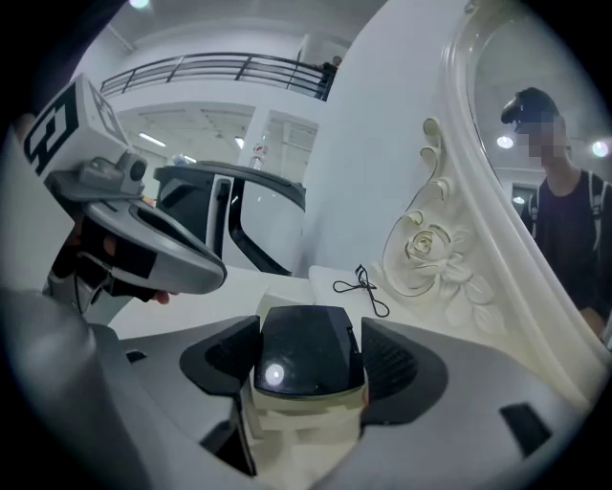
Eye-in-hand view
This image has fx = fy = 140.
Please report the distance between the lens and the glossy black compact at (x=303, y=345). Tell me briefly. About 8 centimeters.
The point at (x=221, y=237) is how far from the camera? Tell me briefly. 48 centimeters or so.
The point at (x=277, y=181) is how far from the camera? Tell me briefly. Estimated at 52 centimeters.
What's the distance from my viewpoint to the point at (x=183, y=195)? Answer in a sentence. The point at (x=183, y=195) sits about 41 centimeters away.
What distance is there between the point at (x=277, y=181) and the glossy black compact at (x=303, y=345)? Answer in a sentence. My estimate is 55 centimeters.
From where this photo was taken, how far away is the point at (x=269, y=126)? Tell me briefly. 190 centimeters from the camera.
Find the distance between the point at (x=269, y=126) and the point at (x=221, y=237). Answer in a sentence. That's roughly 240 centimeters.
